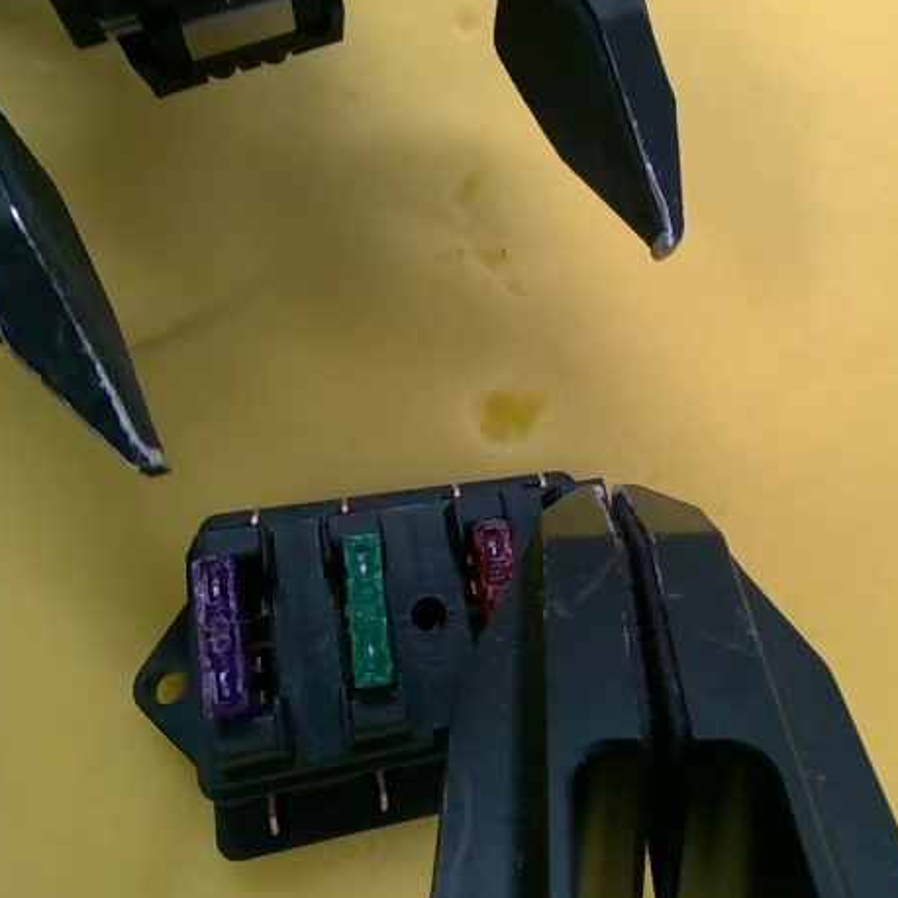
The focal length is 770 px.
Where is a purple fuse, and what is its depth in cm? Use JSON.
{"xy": [214, 579], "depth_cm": 11.0}
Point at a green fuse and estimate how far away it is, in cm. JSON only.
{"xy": [361, 549], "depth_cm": 11.7}
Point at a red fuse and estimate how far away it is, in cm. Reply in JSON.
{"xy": [493, 536], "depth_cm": 12.3}
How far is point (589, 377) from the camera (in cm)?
15.6
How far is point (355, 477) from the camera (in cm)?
14.2
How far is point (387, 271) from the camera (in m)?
0.157
